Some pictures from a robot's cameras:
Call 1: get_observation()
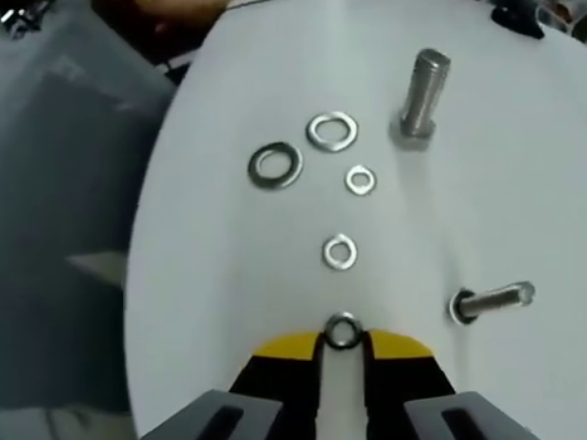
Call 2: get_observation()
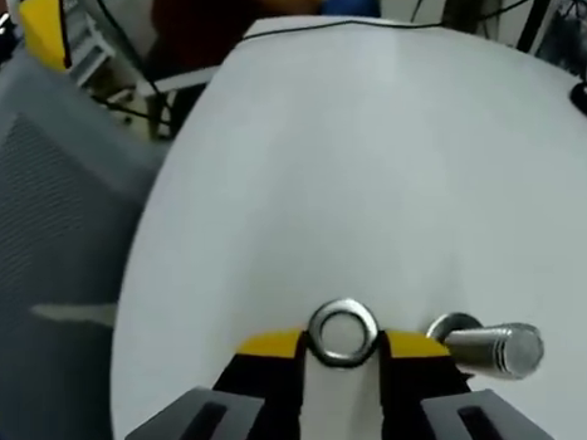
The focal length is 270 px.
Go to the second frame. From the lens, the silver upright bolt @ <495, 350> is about 5.7 cm away.
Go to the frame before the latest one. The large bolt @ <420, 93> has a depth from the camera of 12.5 cm.
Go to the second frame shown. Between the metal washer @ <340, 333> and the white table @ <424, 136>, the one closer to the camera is the metal washer.
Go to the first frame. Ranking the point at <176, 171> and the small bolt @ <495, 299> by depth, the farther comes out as the point at <176, 171>.
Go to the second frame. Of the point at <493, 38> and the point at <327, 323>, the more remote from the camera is the point at <493, 38>.
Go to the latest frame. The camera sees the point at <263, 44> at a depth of 25.1 cm.
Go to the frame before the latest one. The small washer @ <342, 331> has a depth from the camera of 12.6 cm.
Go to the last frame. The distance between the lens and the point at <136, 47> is 47.7 cm.
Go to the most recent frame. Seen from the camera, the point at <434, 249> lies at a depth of 13.2 cm.
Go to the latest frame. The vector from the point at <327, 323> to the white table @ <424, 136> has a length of 13.9 cm.
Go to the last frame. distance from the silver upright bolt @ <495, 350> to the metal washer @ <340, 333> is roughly 7.8 cm
